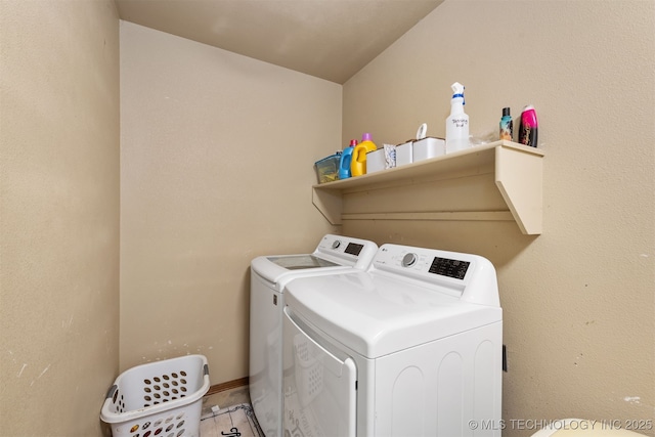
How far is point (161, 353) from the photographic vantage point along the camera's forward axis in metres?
1.81

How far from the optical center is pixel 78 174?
39.1 inches

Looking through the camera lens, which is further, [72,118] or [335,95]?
[335,95]

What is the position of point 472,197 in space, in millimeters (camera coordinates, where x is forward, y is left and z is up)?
(1344, -718, 107)

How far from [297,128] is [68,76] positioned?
1507 millimetres

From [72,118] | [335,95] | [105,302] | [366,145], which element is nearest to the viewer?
[72,118]

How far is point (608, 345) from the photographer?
0.92 m

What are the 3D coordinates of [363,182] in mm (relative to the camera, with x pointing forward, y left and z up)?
(1893, -254, 250)

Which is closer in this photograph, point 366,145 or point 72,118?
point 72,118

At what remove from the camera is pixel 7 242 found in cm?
59

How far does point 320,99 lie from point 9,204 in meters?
2.13

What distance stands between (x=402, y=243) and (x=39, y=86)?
170 centimetres

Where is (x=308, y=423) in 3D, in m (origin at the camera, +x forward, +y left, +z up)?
(0.97, 0.07, -0.73)

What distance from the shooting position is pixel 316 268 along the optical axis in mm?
1516

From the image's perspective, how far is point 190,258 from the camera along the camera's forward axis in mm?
1886

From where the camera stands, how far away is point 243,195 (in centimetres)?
205

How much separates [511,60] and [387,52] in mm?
934

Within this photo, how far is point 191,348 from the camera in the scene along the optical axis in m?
1.89

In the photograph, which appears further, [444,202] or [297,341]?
[444,202]

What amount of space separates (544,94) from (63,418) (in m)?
2.04

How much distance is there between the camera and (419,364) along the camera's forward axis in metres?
0.81

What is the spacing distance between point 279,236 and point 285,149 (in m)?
0.71

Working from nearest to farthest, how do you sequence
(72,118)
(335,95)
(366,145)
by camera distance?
(72,118) → (366,145) → (335,95)
